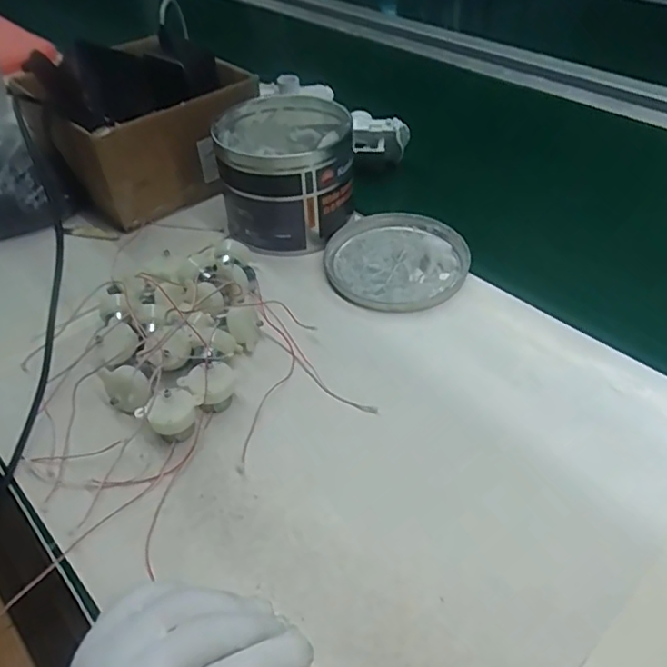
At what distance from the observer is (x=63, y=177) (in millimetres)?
556

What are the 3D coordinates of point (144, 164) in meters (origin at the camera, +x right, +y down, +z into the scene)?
(-0.183, -0.164, 0.549)

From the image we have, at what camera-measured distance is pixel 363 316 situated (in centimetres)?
47.8

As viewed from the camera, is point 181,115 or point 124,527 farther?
point 181,115

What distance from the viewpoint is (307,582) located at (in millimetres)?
324

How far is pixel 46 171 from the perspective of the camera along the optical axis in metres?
0.566

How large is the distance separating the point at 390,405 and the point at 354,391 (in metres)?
0.030

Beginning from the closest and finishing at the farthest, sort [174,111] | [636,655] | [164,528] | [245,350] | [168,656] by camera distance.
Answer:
[168,656]
[636,655]
[164,528]
[245,350]
[174,111]

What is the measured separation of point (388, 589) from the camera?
32.2 cm

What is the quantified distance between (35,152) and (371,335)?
1.359 feet

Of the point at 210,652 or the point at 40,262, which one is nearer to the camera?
the point at 210,652

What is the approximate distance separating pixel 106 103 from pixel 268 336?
32.7cm

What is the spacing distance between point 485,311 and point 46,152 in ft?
1.484

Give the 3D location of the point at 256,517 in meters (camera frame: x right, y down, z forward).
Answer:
(-0.048, 0.115, 0.354)

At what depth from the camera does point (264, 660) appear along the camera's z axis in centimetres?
26.3

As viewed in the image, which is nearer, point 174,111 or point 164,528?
point 164,528

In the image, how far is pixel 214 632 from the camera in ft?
0.893

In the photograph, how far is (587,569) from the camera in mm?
325

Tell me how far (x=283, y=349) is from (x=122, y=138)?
0.827 feet

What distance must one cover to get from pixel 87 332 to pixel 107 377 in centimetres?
9.8

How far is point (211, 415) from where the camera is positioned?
407 millimetres

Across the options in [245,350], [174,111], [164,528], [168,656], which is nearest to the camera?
[168,656]

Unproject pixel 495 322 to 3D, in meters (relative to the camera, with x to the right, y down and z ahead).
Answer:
(0.132, -0.009, 0.463)
